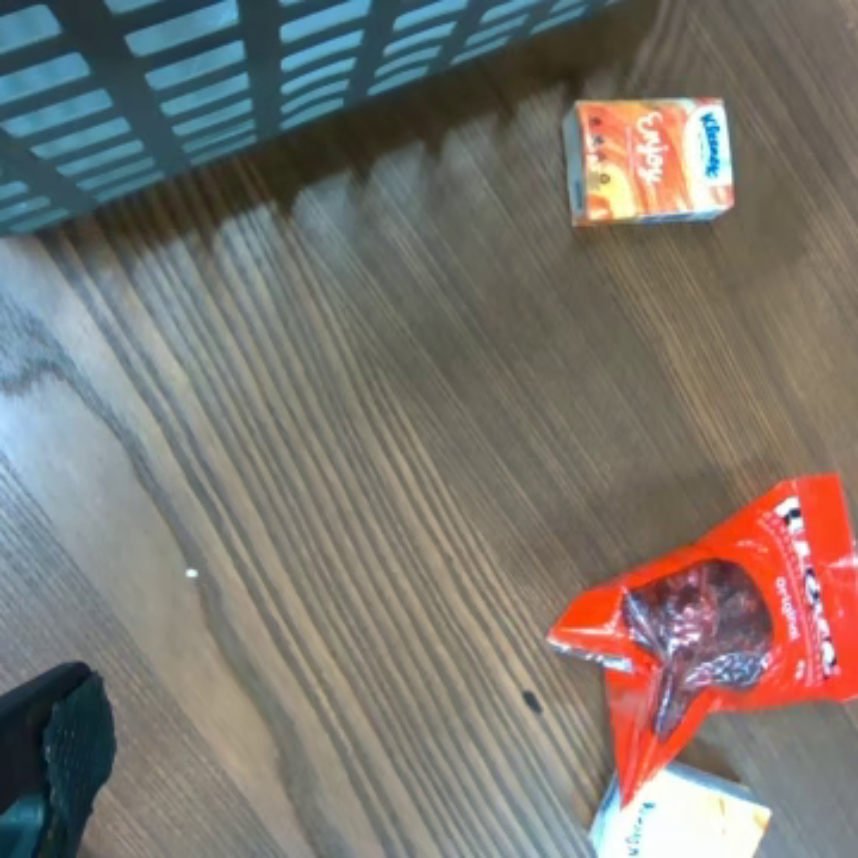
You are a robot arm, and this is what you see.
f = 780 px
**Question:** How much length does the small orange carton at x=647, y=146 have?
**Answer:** 77 mm

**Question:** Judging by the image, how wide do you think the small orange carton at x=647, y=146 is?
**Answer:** 54 mm

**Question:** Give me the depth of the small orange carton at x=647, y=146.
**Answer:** 349 mm

